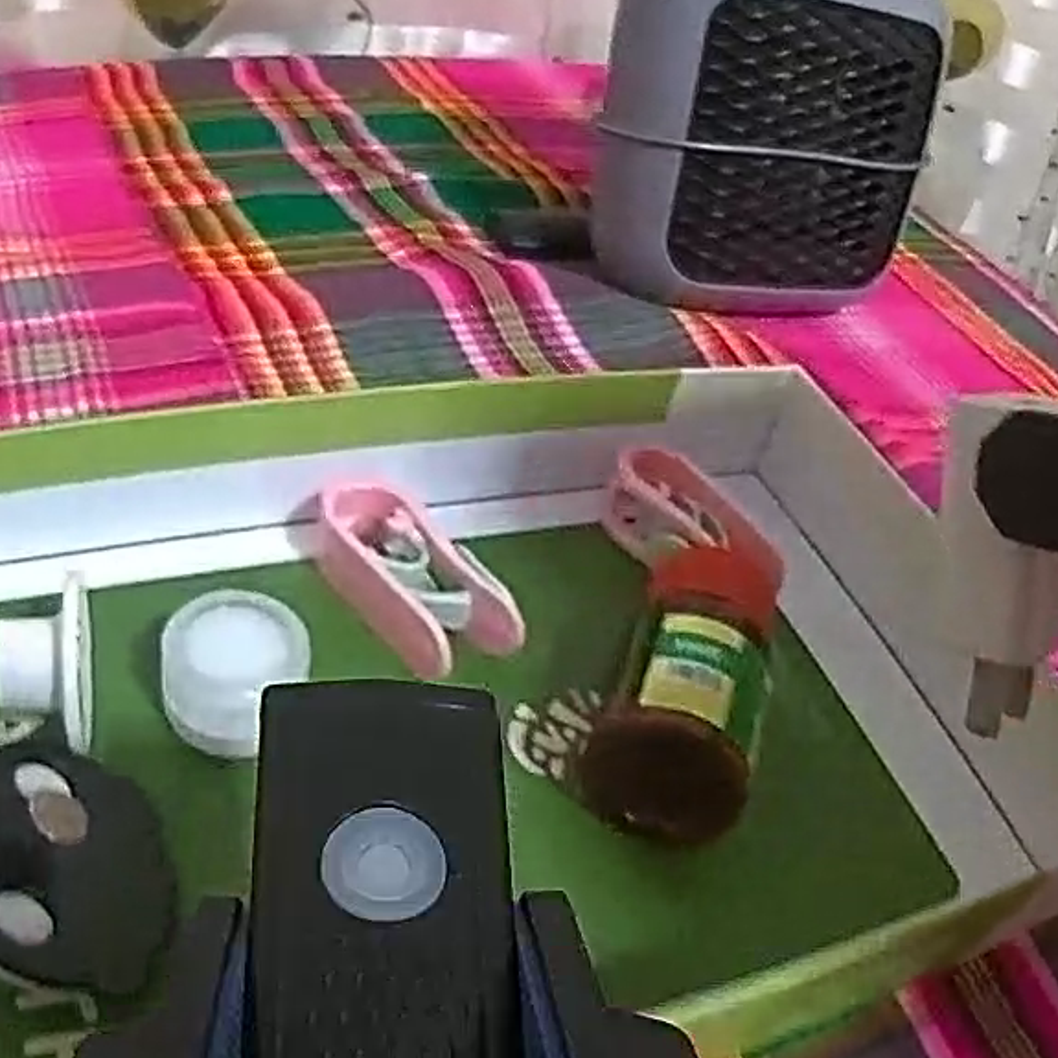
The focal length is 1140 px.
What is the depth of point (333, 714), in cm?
12.2
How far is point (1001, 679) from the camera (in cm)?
15.7
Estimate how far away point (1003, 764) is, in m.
0.217
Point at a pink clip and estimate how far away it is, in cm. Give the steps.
Location: (438, 593)
Edges: (322, 493), (479, 650)
Span in the image = sqrt((479 - 322)^2 + (650 - 493)^2) = 222 px
Physical span ≈ 4.6 cm
Distance from the camera = focal length * physical span / span in the image = 1140 * 4.6 / 222 = 23.6 cm
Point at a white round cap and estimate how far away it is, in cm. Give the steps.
Location: (234, 643)
Edges: (180, 737), (271, 598)
Span in the image = sqrt((271 - 180)^2 + (737 - 598)^2) = 166 px
Physical span ≈ 3.1 cm
Distance from the camera = focal length * physical span / span in the image = 1140 * 3.1 / 166 = 21.3 cm
